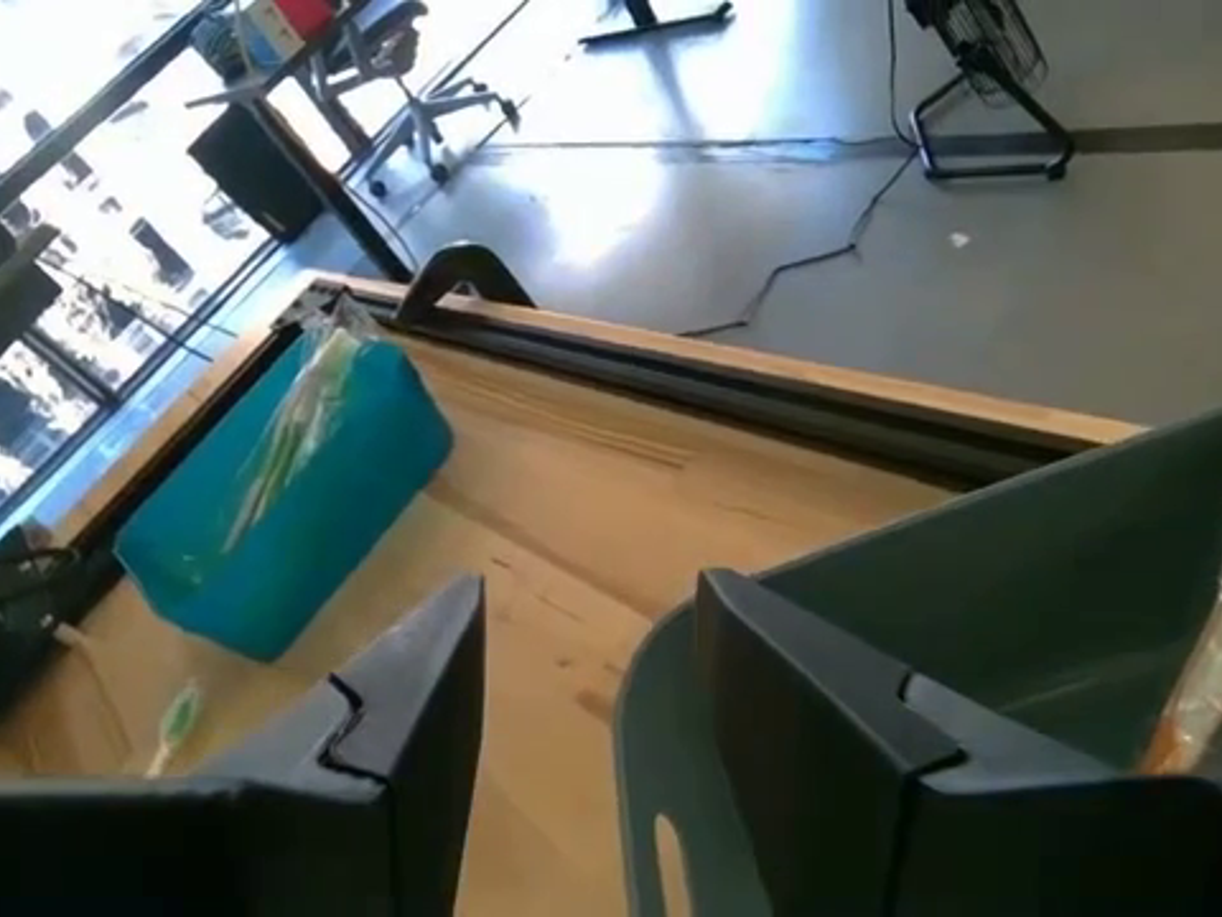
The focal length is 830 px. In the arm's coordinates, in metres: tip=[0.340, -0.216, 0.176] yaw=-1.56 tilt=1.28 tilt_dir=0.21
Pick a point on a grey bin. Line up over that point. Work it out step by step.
Grey bin: at (1032, 589)
Where the gripper would land: below the image
Error right in the image ≈ 0.060 m
Error up in the image ≈ 0.071 m
Image right, in the arm's axes = (cos(yaw), sin(yaw)) = (cos(-1.56), sin(-1.56)) = (0.011, -1.000)
Image up, in the arm's axes = (-sin(yaw), cos(yaw)) = (1.000, 0.011)
Move = error right × image right + error up × image up = 0.060 × (0.011, -1.000) + 0.071 × (1.000, 0.011) = (0.072, -0.059) m
Target = tip + move = (0.340, -0.216) + (0.072, -0.059) = (0.412, -0.275) m
Distance to move = √(0.072² + (-0.059)²) = 0.093 m
Lined up before moving (within 0.02 m)? 0.093 ≥ 0.02, so no
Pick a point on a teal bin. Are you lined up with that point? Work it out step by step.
Teal bin: at (240, 597)
Where the gripper would land: below the image
Error right in the image ≈ -0.261 m
Error up in the image ≈ 0.199 m
Image right, in the arm's axes = (cos(yaw), sin(yaw)) = (cos(-1.56), sin(-1.56)) = (0.011, -1.000)
Image up, in the arm's axes = (-sin(yaw), cos(yaw)) = (1.000, 0.011)
Move = error right × image right + error up × image up = -0.261 × (0.011, -1.000) + 0.199 × (1.000, 0.011) = (0.196, 0.263) m
Target = tip + move = (0.340, -0.216) + (0.196, 0.263) = (0.536, 0.047) m
Distance to move = √(0.196² + 0.263²) = 0.328 m
Lined up (within 0.02 m)? 0.328 ≥ 0.02, so no
